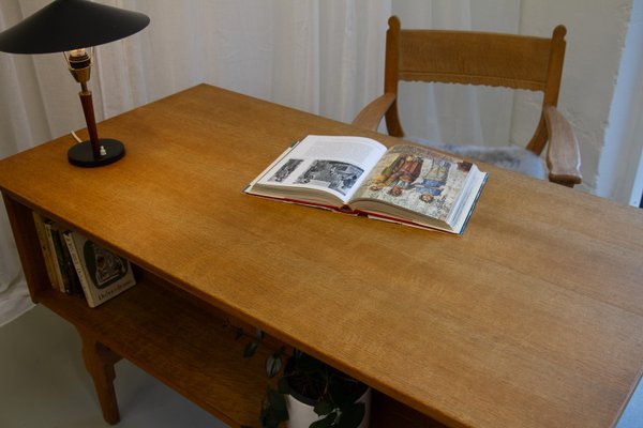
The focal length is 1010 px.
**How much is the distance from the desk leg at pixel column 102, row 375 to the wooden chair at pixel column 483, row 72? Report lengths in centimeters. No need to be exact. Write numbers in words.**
One hundred thirty centimetres

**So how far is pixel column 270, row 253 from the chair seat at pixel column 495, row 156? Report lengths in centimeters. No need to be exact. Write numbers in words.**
Eighty-seven centimetres

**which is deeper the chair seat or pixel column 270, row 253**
The chair seat

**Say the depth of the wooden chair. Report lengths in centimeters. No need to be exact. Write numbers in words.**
Two hundred seventy-seven centimetres

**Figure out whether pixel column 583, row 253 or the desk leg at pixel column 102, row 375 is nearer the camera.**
Pixel column 583, row 253

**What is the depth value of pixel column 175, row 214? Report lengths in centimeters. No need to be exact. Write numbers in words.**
Two hundred seventeen centimetres

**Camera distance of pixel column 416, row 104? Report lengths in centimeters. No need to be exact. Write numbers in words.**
Three hundred forty-three centimetres

